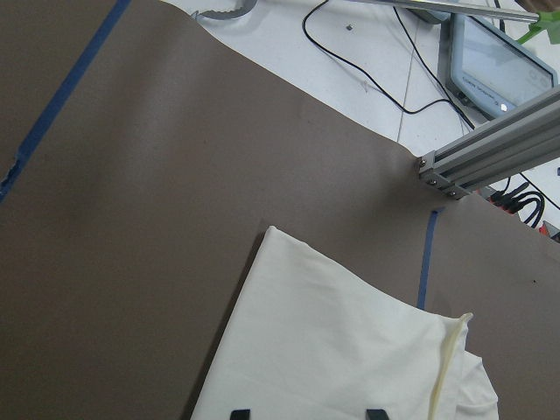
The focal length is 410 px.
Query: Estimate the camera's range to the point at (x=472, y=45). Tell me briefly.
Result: I'd estimate 0.783 meters.
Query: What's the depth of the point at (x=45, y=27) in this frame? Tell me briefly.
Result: About 0.344 meters from the camera.
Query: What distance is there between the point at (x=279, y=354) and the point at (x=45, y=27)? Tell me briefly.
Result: approx 0.343 meters
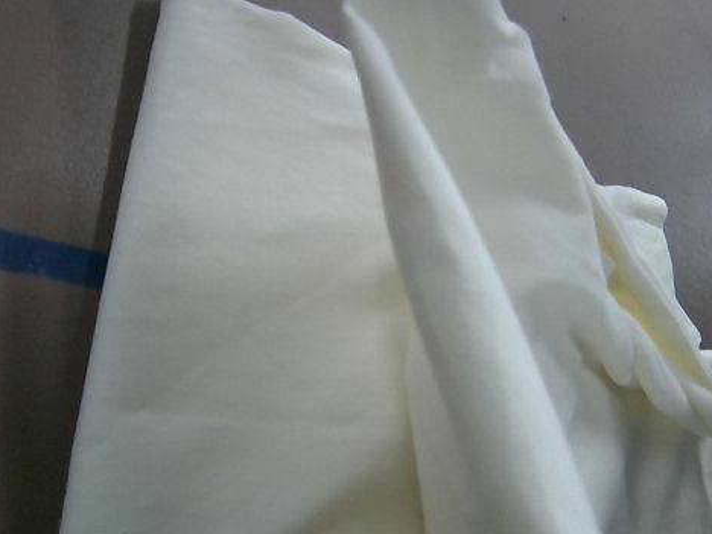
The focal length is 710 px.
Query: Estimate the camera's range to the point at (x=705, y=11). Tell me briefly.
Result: I'd estimate 0.509 meters.
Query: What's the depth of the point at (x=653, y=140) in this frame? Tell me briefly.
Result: About 0.413 meters from the camera.
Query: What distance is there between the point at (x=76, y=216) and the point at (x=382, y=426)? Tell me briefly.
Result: approx 0.108 meters
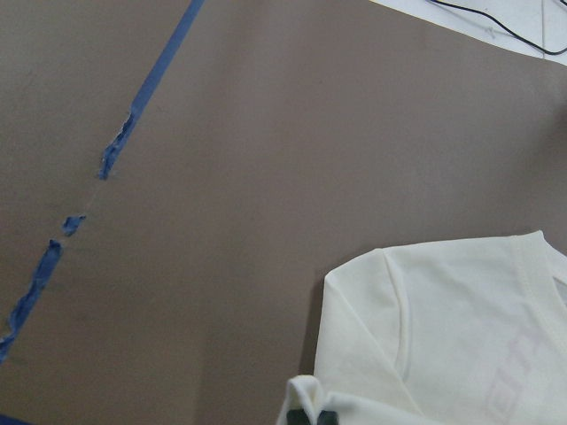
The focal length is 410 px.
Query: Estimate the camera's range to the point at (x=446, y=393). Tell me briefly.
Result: I'd estimate 0.251 meters.
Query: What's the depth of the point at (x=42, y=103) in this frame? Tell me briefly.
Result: About 0.286 meters from the camera.
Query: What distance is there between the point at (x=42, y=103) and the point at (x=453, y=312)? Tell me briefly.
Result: approx 0.315 meters
